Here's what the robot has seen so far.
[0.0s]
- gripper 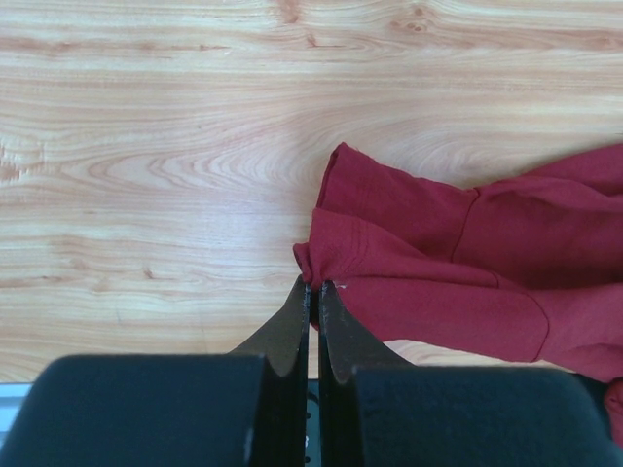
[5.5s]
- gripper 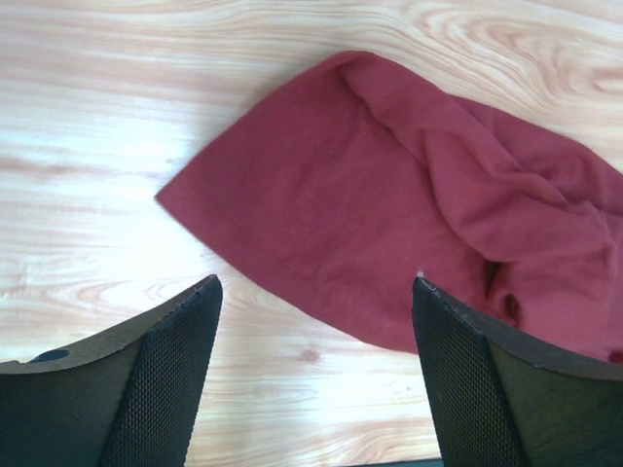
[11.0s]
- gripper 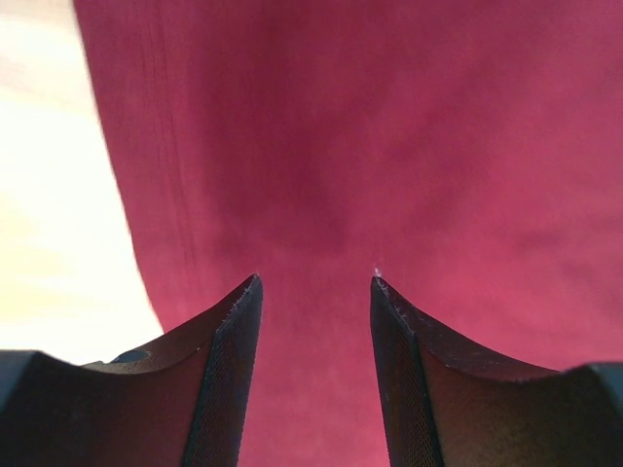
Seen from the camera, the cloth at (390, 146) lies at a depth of 15.7 cm.
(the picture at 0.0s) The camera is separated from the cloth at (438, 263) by 26.2 cm.
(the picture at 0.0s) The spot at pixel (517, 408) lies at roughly 3.1 cm from the camera.
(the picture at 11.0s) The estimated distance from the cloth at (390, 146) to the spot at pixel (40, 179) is 13.7 cm.
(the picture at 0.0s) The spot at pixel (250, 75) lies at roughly 26.6 cm from the camera.
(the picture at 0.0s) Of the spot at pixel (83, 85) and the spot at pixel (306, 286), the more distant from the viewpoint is the spot at pixel (83, 85).
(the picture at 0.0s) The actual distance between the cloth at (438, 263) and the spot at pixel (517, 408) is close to 24.0 cm.
